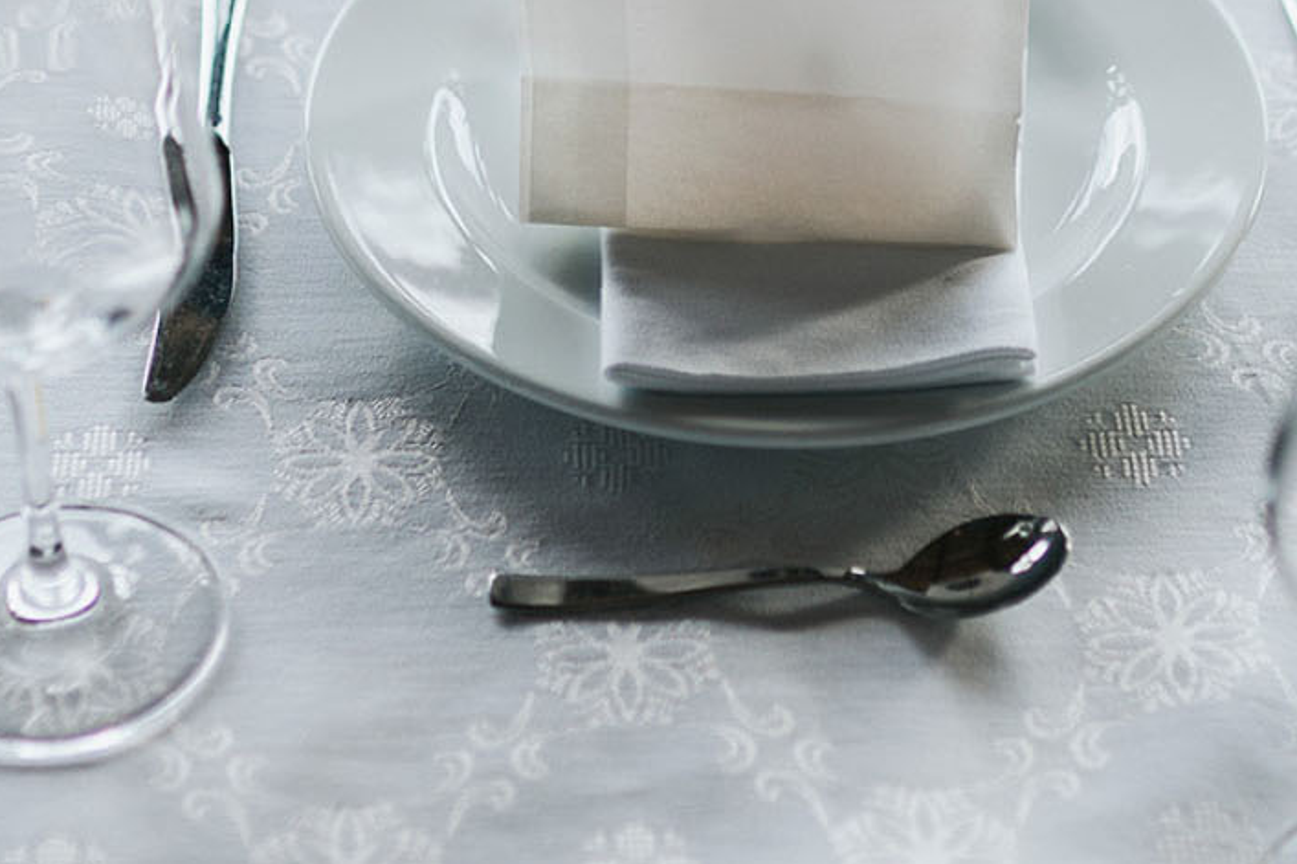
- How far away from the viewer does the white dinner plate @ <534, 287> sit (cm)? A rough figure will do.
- 125 centimetres
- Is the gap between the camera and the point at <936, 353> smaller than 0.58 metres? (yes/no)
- no
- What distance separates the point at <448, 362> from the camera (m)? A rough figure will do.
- 1.26 metres
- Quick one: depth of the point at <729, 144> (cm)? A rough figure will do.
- 124 centimetres
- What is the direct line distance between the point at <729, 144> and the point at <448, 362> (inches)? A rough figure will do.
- 4 inches
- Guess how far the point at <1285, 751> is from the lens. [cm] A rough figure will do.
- 116 centimetres
